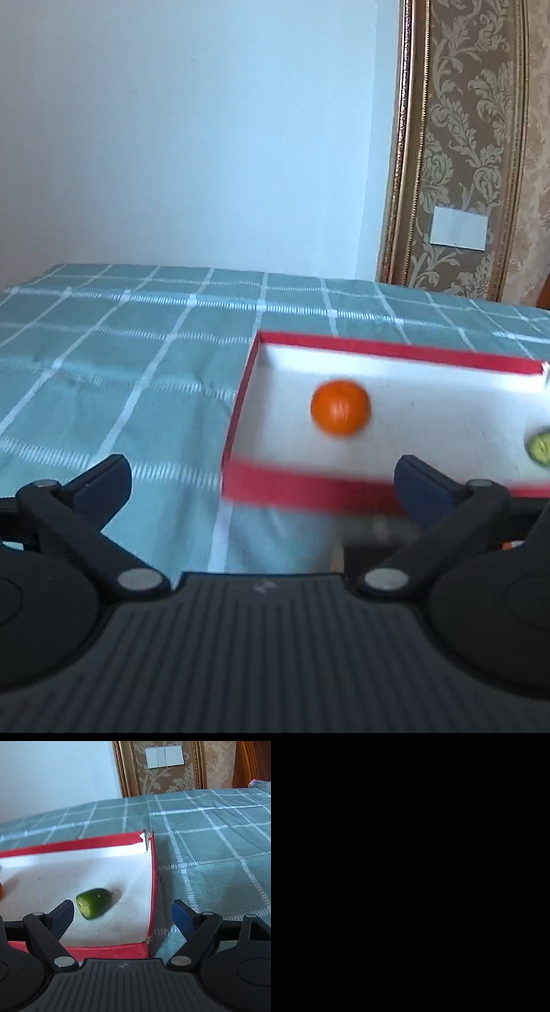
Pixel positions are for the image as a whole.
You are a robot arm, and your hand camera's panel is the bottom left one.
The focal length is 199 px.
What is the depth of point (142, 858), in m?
0.293
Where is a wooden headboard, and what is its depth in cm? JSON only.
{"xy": [262, 750], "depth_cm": 76.7}
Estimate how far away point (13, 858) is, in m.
0.338
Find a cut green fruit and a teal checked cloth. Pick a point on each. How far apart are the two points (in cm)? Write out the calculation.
Cut green fruit: at (94, 902), depth ≈ 20.2 cm
Teal checked cloth: at (231, 878), depth ≈ 22.7 cm
Offset across the image ≈ 17.0 cm
Depth offset = 22.7 - 20.2 = 2.5 cm
Distance = √(offset across the image² + depth offset²) = √(17.0² + 2.5²) = 17.2 cm
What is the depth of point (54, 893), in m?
0.258
